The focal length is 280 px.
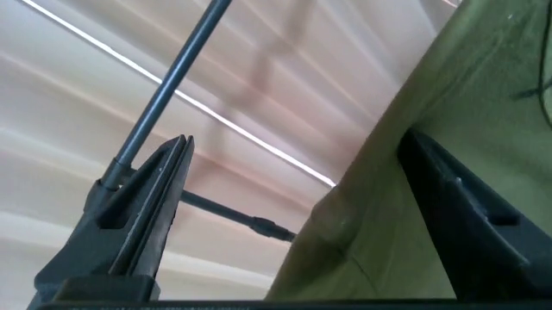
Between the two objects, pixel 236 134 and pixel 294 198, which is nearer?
pixel 236 134

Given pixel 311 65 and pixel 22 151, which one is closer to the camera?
pixel 22 151

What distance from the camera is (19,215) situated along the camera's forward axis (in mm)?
611

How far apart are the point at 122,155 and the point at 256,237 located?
68.7cm

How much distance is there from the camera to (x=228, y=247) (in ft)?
3.092

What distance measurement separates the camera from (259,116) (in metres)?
0.790

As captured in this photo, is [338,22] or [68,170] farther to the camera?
[338,22]

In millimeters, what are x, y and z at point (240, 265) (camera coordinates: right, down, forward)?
(-104, 385, 973)

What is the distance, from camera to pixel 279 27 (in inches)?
28.83

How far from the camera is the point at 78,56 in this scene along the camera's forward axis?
56.0 cm

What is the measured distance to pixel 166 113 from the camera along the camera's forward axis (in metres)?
0.674

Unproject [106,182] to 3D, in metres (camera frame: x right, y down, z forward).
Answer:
(-0.234, 0.043, 0.407)

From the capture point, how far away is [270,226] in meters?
0.586

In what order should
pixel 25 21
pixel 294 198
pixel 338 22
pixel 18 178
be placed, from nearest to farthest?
pixel 25 21 → pixel 18 178 → pixel 338 22 → pixel 294 198

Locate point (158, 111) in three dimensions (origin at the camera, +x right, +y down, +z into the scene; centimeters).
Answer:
(-16.0, -6.0, 40.8)

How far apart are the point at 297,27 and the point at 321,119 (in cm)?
28.7

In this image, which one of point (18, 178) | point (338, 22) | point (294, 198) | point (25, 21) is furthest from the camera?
point (294, 198)

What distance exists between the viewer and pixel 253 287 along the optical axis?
3.693ft

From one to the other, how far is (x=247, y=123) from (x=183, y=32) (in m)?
0.266

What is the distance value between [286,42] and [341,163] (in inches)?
19.13

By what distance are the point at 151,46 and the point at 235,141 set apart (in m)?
0.304

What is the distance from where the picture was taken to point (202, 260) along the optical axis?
882 millimetres

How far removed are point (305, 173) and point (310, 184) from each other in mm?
59
